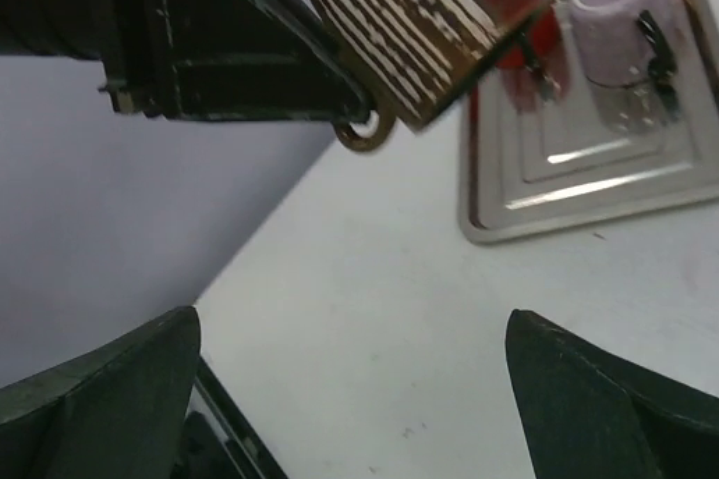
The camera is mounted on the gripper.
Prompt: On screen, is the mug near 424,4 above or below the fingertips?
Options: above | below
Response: above

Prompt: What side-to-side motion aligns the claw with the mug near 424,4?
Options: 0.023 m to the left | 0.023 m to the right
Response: 0.023 m to the right

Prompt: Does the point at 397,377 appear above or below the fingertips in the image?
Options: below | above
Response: below

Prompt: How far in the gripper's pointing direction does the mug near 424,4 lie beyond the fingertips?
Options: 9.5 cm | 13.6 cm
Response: 9.5 cm

